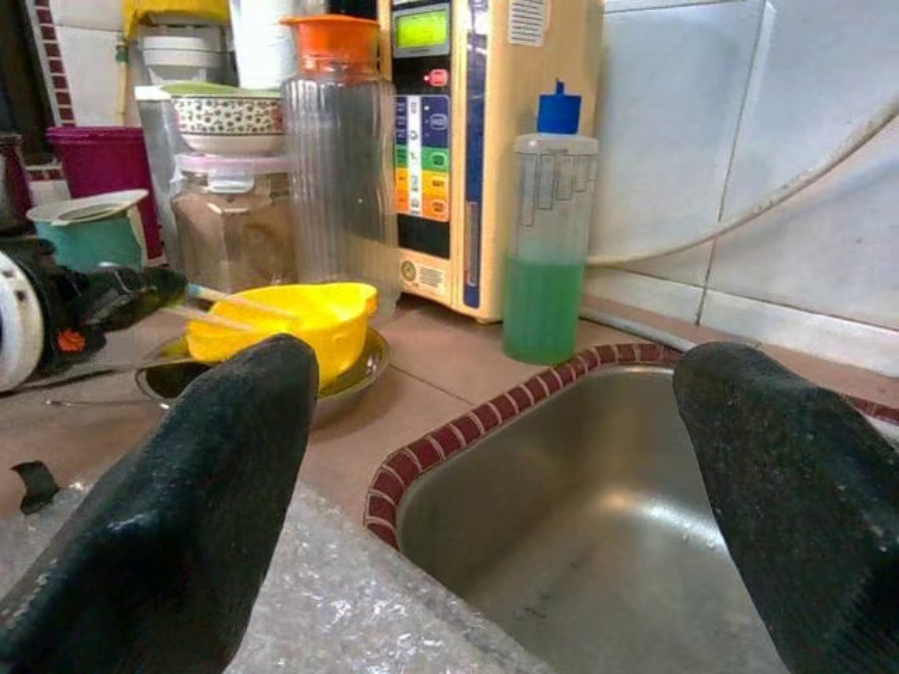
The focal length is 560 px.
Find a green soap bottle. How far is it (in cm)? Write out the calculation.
Location: (544, 232)
Edge pixels: (542, 364), (561, 83)
Size in the image = sqrt((561 - 542)**2 + (364 - 83)**2) = 282 px
True size ~ 20.5 cm
Depth = focal length * true size / size in the image = 560 * 20.5 / 282 = 40.7 cm
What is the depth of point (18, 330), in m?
0.223
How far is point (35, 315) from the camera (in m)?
0.230
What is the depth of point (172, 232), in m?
0.559
